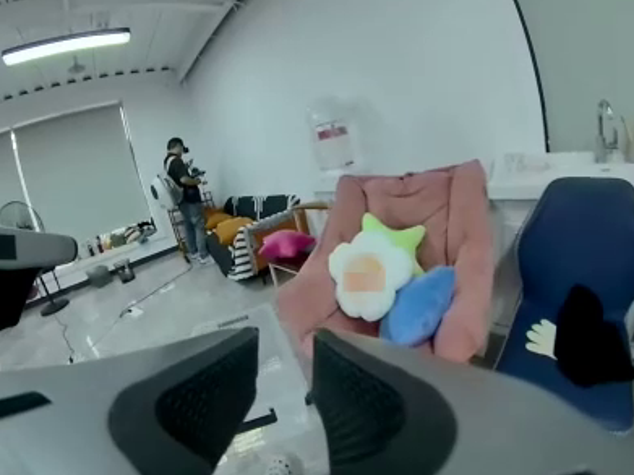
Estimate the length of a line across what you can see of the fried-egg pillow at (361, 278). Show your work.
Real size ~ 27.7 cm
Edge pixels: (340, 307), (390, 241)
Size in the image = sqrt((390 - 340)**2 + (307 - 241)**2) = 83 px
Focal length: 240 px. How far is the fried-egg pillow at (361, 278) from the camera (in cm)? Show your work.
Distance from the camera = focal length * real size / size in the image = 240 * 27.7 / 83 = 80.1 cm
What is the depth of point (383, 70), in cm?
128.8
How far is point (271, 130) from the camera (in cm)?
229.1
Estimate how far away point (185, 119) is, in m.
3.675
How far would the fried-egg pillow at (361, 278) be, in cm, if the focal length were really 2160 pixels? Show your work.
Distance from the camera = focal length * real size / size in the image = 2160 * 27.7 / 83 = 720.9 cm
